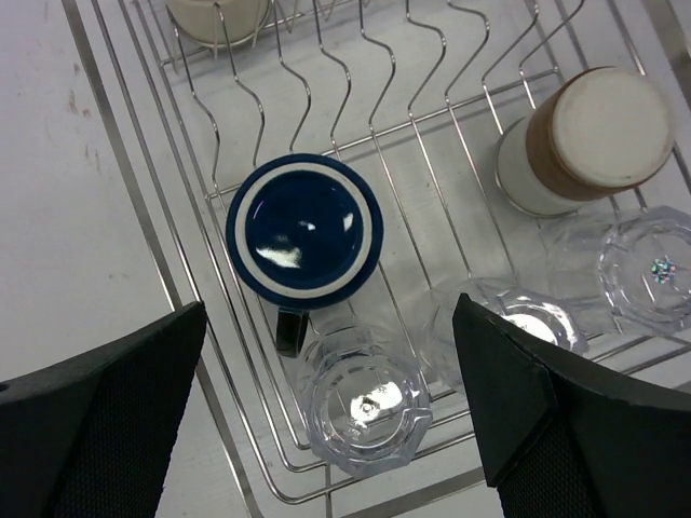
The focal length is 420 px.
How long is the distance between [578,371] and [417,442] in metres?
0.147

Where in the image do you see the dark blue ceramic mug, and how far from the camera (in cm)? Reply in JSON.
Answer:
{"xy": [303, 231], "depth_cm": 21.4}

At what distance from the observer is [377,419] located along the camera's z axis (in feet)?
0.690

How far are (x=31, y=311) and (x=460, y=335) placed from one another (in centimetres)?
34.1

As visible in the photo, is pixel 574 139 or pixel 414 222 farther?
pixel 414 222

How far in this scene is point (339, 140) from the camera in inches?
13.03

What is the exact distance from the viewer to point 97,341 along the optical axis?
322mm

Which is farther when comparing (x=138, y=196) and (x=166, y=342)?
(x=138, y=196)

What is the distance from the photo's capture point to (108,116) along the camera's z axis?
0.332 metres

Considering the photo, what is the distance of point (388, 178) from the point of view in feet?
1.078

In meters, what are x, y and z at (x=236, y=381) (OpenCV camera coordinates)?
(-0.088, 0.091, 0.321)

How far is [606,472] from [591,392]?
0.039 ft

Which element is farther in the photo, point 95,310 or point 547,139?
point 95,310

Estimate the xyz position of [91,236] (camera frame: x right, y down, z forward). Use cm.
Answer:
(-20.4, -2.0, 32.7)

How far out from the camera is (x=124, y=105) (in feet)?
1.092

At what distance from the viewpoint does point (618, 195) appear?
1.079 ft

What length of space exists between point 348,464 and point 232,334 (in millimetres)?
151

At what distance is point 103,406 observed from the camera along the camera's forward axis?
0.084m
